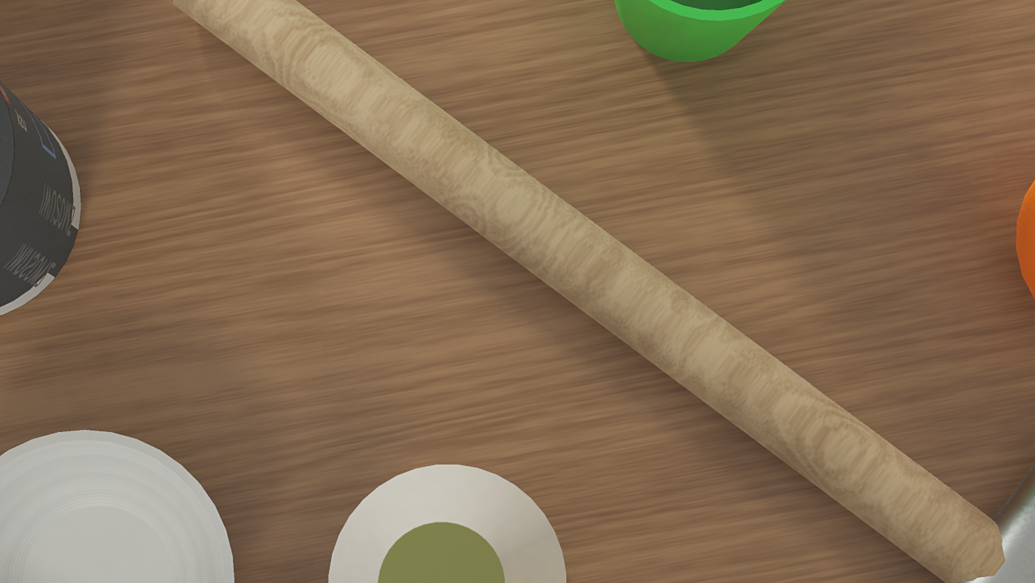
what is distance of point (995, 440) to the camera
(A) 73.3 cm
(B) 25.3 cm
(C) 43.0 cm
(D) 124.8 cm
(A) 73.3 cm

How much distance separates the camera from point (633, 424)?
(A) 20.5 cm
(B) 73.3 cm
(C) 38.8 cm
(B) 73.3 cm

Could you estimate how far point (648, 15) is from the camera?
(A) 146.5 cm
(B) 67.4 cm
(B) 67.4 cm

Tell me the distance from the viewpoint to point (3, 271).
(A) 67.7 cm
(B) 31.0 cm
(A) 67.7 cm

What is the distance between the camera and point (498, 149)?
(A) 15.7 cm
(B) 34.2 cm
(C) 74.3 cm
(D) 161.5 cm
(C) 74.3 cm

